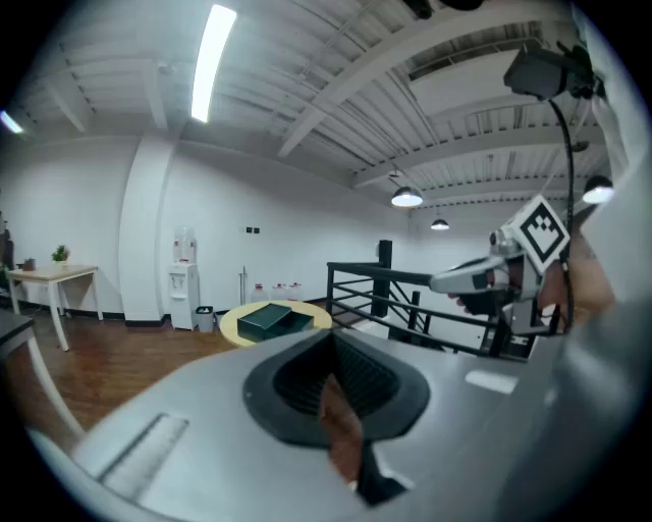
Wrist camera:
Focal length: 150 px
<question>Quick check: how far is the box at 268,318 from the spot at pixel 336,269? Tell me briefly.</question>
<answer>About 3.1 ft, straight-line.</answer>
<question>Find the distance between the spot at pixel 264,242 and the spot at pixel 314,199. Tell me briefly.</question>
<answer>approx 4.1 ft</answer>
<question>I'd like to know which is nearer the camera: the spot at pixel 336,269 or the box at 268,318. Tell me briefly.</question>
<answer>Going with the box at 268,318.</answer>
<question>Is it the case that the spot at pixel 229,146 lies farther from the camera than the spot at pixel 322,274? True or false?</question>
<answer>false</answer>
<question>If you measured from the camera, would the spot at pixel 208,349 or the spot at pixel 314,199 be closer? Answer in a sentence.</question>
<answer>The spot at pixel 208,349 is closest.</answer>
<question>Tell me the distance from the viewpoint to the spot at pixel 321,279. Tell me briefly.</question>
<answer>Approximately 10.1 ft.</answer>
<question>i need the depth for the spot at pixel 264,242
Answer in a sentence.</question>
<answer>I'd estimate 7.6 ft.</answer>
